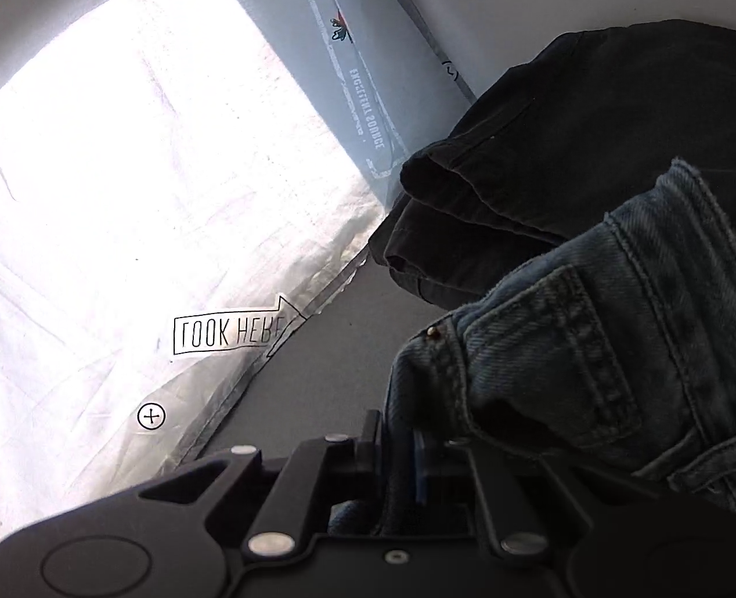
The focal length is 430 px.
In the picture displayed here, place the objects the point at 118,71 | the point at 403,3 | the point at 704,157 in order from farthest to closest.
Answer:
the point at 403,3, the point at 118,71, the point at 704,157

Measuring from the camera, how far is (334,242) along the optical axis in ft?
1.33

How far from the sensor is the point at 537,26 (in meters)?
0.35

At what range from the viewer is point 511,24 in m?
0.36

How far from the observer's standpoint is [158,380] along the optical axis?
338mm

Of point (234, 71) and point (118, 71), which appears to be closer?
point (118, 71)

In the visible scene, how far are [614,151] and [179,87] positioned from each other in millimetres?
313

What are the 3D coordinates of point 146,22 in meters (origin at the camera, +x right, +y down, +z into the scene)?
(-0.179, -0.217, 0.255)

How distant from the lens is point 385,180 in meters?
0.41

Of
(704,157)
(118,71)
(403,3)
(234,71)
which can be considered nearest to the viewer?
(704,157)

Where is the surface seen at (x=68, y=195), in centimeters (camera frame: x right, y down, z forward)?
(-22.4, -7.7, 25.8)

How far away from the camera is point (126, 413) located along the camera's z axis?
1.061 feet

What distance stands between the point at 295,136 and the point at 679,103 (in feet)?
1.00

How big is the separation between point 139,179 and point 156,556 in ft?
1.02

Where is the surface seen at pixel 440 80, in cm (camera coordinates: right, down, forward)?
(7.6, -24.0, 42.6)

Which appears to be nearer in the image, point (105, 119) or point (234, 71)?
point (105, 119)

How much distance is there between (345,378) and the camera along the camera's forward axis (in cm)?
33.7

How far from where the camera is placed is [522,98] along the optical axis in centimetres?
25.0

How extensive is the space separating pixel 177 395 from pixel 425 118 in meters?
0.36

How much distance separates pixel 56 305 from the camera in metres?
0.27

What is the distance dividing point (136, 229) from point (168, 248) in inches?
1.27

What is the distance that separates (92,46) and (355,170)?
0.27 m

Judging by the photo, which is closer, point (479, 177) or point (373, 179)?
point (479, 177)
